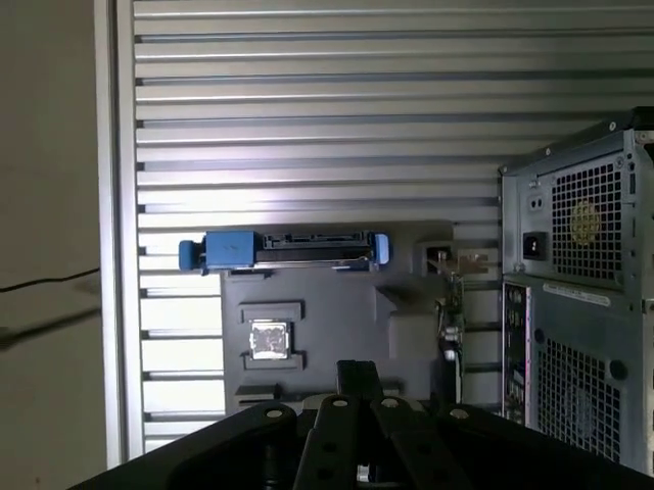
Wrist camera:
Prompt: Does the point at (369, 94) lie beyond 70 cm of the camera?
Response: no

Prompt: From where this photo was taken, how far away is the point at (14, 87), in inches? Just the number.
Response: 46.5

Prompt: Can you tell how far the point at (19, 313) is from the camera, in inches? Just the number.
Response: 46.4

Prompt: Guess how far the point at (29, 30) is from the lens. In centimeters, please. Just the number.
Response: 118.3

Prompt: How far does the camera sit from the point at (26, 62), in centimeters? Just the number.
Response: 118.2

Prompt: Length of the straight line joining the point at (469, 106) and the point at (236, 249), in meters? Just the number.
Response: 0.275

